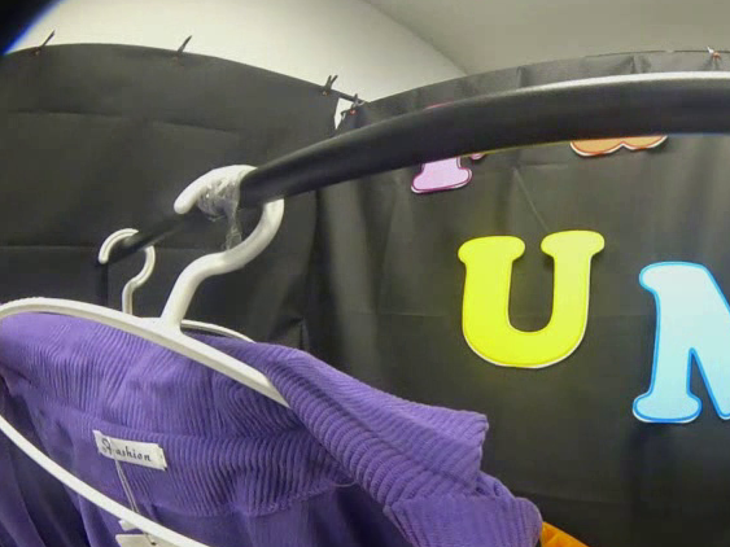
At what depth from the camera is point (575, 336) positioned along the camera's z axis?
26.47 inches

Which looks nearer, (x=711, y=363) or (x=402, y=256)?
(x=711, y=363)

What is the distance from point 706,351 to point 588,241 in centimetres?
33.1

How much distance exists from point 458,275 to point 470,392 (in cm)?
29.2

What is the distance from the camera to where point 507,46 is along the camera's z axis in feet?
7.436

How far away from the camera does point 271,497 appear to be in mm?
171

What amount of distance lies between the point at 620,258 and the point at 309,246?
2.860 ft

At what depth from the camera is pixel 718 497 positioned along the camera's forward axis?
397 mm

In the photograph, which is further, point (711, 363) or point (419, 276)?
point (419, 276)

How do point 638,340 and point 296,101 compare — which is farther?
point 296,101

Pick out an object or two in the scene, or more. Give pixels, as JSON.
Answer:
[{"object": "black rail", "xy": [673, 105]}, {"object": "white hanger", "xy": [166, 340]}]

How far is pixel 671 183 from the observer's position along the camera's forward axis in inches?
24.87

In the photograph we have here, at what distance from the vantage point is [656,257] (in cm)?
61.1

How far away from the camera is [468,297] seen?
86.2cm

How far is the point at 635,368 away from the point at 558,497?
0.313 meters

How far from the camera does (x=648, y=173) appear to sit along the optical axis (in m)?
0.671

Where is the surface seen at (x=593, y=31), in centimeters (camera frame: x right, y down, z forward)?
(115.1, -176.8, 188.1)

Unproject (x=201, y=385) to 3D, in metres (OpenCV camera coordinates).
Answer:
(-0.086, 0.057, 0.192)
